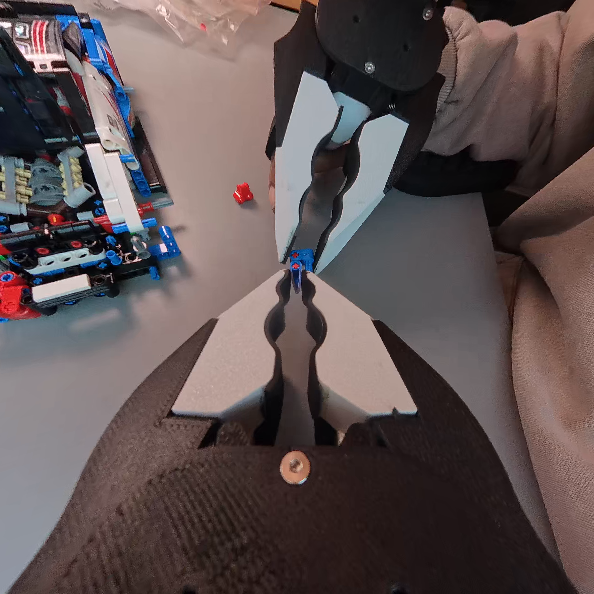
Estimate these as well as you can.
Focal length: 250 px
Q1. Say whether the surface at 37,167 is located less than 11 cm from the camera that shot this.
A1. no

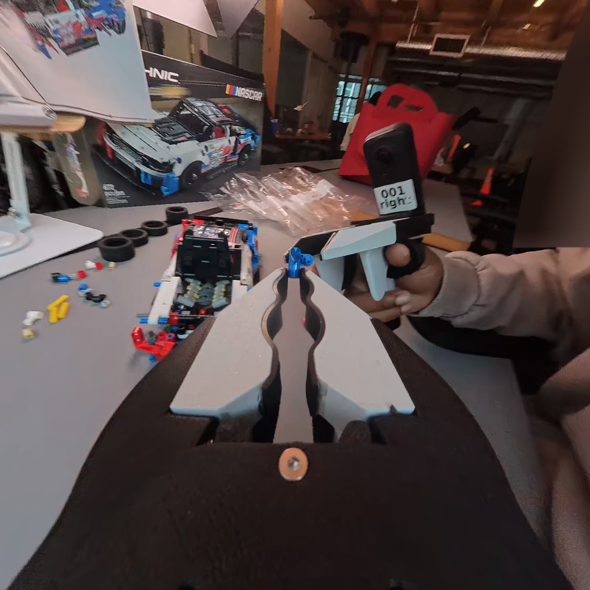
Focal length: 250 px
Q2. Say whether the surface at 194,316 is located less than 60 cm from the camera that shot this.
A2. yes

